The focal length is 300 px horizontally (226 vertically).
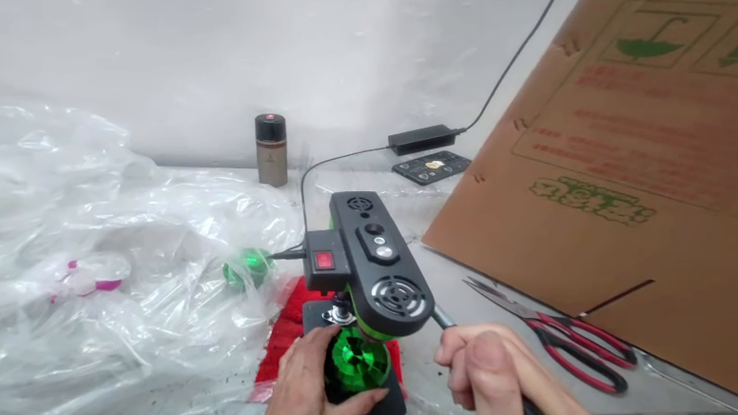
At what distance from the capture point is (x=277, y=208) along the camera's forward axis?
0.441 meters

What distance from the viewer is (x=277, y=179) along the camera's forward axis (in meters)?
0.631

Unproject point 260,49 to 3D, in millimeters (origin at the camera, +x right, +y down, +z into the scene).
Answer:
(-212, -415, 531)

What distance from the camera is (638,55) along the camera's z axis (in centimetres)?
28.4

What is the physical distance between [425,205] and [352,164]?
161 millimetres

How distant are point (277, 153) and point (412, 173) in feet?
0.910

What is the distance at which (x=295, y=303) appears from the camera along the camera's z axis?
41.6cm

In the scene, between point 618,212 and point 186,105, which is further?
point 186,105

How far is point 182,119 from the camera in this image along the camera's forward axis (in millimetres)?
600

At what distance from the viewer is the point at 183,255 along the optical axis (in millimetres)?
452

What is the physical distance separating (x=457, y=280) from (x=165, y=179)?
0.591 meters

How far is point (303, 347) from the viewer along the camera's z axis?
1.034 ft

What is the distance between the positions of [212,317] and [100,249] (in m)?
0.239

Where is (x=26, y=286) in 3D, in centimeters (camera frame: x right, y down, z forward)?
(-38.8, 12.1, 28.4)

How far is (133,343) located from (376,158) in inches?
19.80

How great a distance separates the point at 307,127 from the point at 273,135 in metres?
0.144

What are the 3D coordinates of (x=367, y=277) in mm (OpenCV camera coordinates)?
(-2, 63, 214)

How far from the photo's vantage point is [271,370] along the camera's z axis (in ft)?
1.142

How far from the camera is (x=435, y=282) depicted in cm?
50.8
